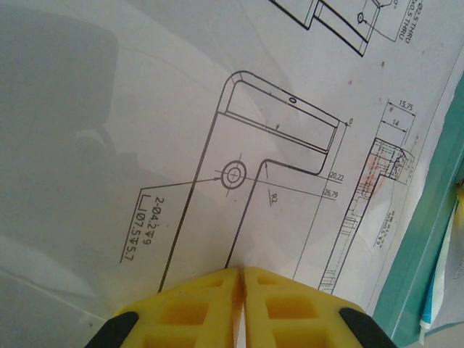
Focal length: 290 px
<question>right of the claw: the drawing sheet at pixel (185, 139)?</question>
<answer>no</answer>
